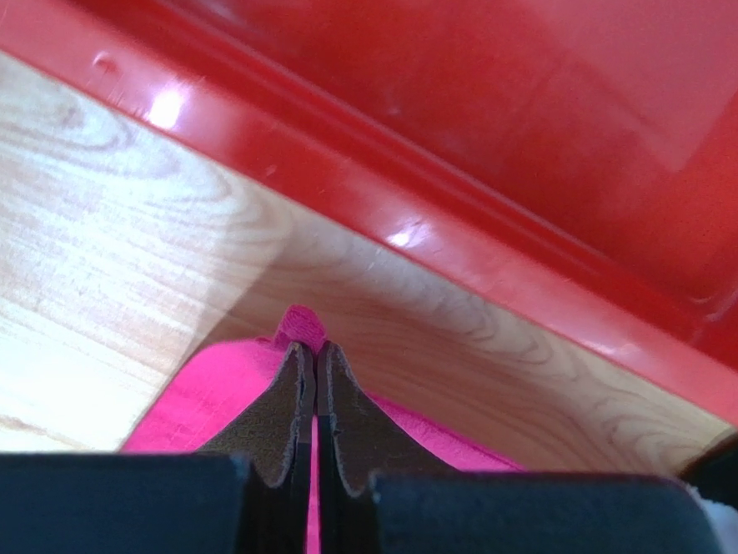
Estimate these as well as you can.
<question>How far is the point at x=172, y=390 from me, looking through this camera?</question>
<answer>20.7 centimetres</answer>
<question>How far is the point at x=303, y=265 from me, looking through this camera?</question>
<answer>20.0 centimetres</answer>
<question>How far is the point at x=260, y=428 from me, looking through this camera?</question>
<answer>8.6 centimetres</answer>
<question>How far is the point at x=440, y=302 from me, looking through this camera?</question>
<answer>21.6 centimetres</answer>
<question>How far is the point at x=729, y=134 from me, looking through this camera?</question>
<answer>20.9 centimetres</answer>
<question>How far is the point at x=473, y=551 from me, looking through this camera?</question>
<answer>3.1 centimetres</answer>
